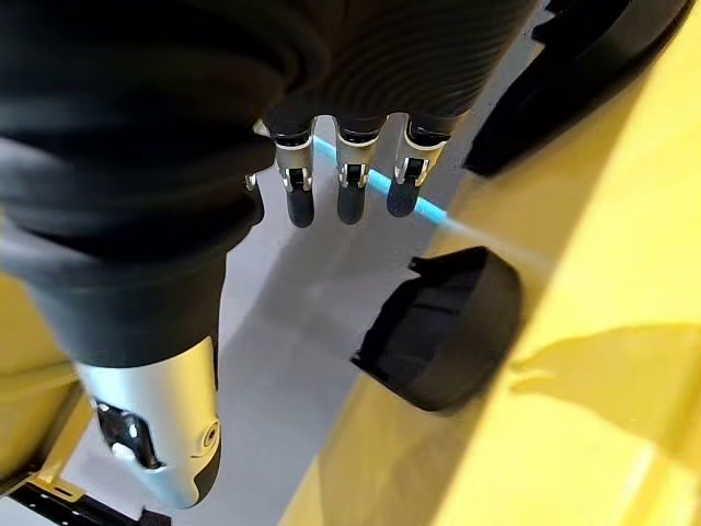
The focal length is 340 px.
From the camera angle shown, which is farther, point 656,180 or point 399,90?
point 656,180

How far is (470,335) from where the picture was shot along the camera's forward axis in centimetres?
20.8

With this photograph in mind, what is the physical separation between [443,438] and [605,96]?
0.281 metres

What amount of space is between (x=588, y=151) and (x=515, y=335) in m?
0.146

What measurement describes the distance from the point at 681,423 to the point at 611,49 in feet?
0.812

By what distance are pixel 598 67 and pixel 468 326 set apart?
0.686 ft

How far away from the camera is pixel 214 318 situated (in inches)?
2.75

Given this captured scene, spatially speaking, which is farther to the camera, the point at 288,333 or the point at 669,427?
the point at 288,333

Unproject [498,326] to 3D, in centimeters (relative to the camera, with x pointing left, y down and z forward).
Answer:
(-10.1, 2.8, 21.1)

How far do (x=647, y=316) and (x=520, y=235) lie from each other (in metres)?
0.153

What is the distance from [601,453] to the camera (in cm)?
12.3

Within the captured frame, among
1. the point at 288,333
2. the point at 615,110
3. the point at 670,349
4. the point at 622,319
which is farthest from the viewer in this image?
the point at 288,333

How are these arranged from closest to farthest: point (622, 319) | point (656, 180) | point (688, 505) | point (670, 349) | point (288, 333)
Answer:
point (688, 505) < point (670, 349) < point (622, 319) < point (656, 180) < point (288, 333)

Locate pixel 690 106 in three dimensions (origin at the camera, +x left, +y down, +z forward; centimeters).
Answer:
(-18.2, -8.8, 17.1)

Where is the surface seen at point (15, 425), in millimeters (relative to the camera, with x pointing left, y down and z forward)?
(372, 171, 404)

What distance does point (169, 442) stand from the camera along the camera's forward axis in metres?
0.076

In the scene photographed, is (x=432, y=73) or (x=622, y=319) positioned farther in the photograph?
(x=622, y=319)

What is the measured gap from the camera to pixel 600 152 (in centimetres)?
23.0

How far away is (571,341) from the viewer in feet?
0.548

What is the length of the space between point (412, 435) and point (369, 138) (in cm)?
22.5

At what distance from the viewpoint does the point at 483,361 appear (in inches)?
8.35

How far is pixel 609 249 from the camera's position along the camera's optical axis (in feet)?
0.578

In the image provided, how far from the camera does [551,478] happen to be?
13.6 centimetres
